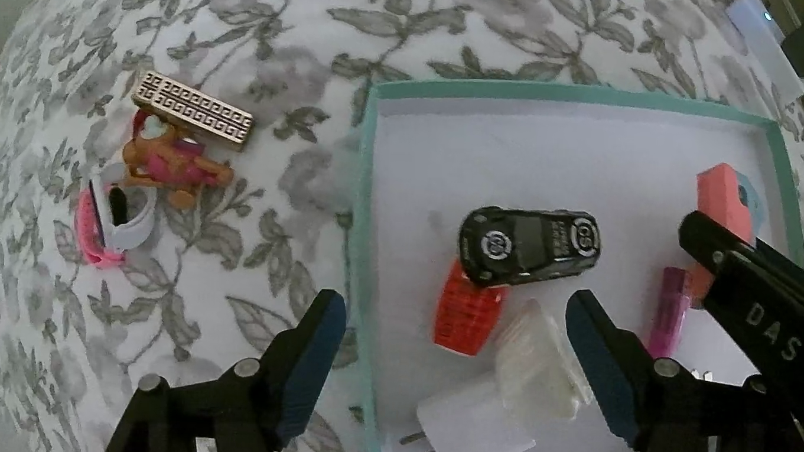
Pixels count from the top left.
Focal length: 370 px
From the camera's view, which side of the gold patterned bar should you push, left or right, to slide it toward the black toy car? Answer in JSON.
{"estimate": "left"}
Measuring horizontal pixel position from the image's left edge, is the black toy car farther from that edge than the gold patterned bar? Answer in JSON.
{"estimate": "yes"}
